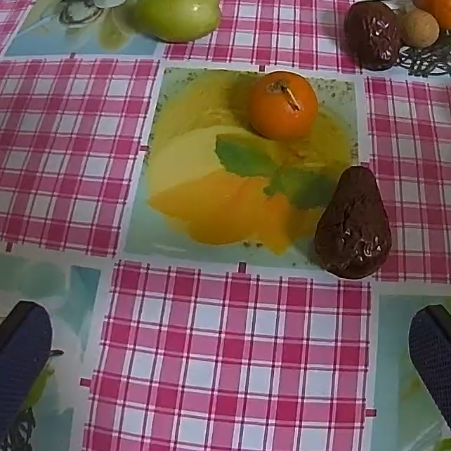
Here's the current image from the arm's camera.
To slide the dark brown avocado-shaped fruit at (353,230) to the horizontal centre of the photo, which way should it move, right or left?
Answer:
left
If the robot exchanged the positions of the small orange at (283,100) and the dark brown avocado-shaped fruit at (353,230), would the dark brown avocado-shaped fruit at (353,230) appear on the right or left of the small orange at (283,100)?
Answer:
left
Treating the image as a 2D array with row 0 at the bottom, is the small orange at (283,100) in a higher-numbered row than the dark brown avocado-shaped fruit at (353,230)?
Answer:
yes
